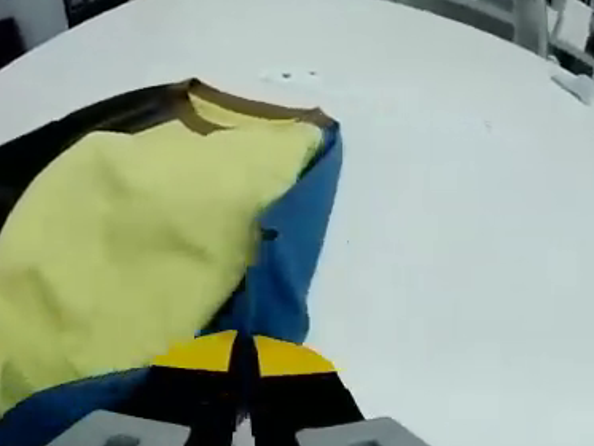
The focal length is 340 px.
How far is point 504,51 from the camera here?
0.608 m

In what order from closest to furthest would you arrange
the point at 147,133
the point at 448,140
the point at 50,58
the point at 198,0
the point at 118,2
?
the point at 147,133
the point at 448,140
the point at 50,58
the point at 198,0
the point at 118,2

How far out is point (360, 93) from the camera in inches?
14.06

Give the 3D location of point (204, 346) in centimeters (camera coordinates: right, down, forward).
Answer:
(-2.7, 3.9, 9.8)

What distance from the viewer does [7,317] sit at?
0.371ft

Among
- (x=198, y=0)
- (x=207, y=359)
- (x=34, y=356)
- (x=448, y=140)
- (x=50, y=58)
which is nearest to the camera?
(x=207, y=359)

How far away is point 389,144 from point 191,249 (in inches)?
8.47

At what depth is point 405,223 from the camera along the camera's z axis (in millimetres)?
240

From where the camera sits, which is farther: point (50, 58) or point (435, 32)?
point (435, 32)

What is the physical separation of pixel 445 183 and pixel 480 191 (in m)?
0.038

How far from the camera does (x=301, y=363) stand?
93 millimetres

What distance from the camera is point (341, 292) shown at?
0.199 m

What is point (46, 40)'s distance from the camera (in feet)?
4.585

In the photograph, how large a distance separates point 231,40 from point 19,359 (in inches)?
18.24

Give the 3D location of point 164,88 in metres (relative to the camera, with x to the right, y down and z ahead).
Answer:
(-0.122, -0.126, 0.279)

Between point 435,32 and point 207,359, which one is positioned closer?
point 207,359

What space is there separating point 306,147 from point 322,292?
98 millimetres

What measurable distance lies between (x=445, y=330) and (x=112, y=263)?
0.194 meters

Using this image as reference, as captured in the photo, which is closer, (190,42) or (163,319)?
(163,319)

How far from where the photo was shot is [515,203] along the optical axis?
271mm

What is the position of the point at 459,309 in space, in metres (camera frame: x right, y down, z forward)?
(0.108, 0.059, 0.199)

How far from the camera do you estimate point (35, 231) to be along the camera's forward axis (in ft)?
0.455

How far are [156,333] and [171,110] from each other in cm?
21.5
